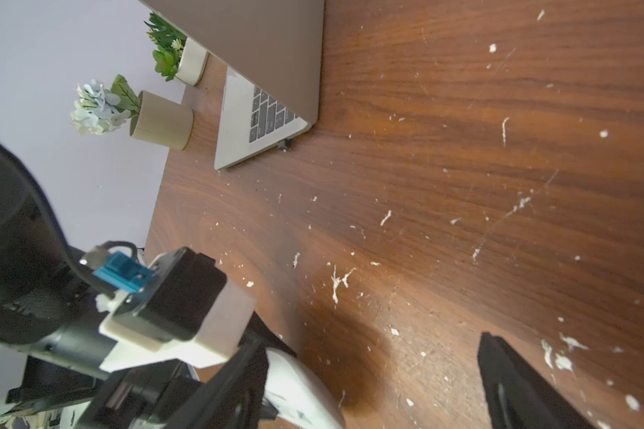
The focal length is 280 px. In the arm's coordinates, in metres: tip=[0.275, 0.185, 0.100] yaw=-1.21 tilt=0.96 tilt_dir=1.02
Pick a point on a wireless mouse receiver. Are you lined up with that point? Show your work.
Wireless mouse receiver: at (284, 144)
Spot straight below the gripper: (462, 325)
Gap right in the image ≈ -0.174 m
Gap up in the image ≈ 0.148 m
Image right, in the arm's axes = (cos(yaw), sin(yaw)) = (cos(-1.21), sin(-1.21)) = (0.353, -0.936)
Image up, in the arm's axes = (-sin(yaw), cos(yaw)) = (0.936, 0.353)
Move = gap right × image right + gap up × image up = -0.174 × (0.353, -0.936) + 0.148 × (0.936, 0.353) = (0.077, 0.215) m
Goal = tip + move = (0.275, 0.185) + (0.077, 0.215) = (0.352, 0.400) m
Distance to move = √(0.077² + 0.215²) = 0.228 m
Lined up (within 0.02 m)? 0.228 ≥ 0.02, so no
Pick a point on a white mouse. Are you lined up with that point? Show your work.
White mouse: at (301, 394)
Spot straight below the gripper: (462, 325)
Gap right in the image ≈ -0.086 m
Gap up in the image ≈ -0.042 m
Image right, in the arm's axes = (cos(yaw), sin(yaw)) = (cos(-1.21), sin(-1.21)) = (0.353, -0.936)
Image up, in the arm's axes = (-sin(yaw), cos(yaw)) = (0.936, 0.353)
Move = gap right × image right + gap up × image up = -0.086 × (0.353, -0.936) + (-0.042) × (0.936, 0.353) = (-0.070, 0.066) m
Goal = tip + move = (0.275, 0.185) + (-0.070, 0.066) = (0.205, 0.251) m
Distance to move = √((-0.070)² + 0.066²) = 0.096 m
Lined up (within 0.02 m)? 0.096 ≥ 0.02, so no
